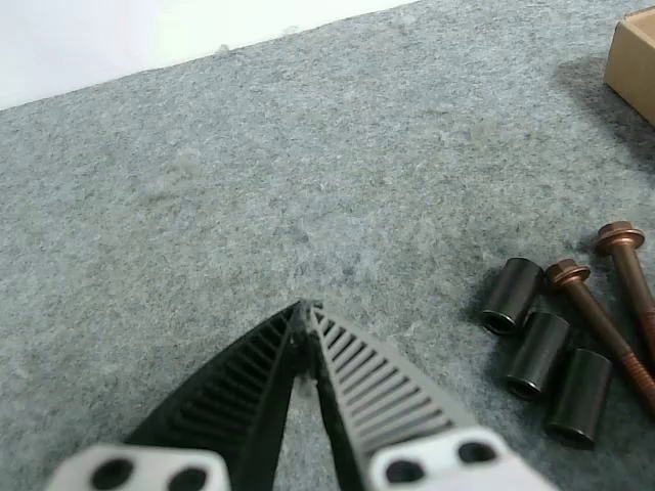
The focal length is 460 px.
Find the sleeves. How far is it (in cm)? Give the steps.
Location: (538, 351)
Edges: (520, 394), (555, 314)
Apparent span = √((555 − 520)² + (394 − 314)²) = 87 px
True span ≈ 3.6 cm
Depth = focal length × true span / apparent span = 460 × 3.6 / 87 = 19.0 cm
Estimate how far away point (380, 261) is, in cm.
24.7
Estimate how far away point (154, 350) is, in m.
0.24
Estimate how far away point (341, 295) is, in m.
0.24
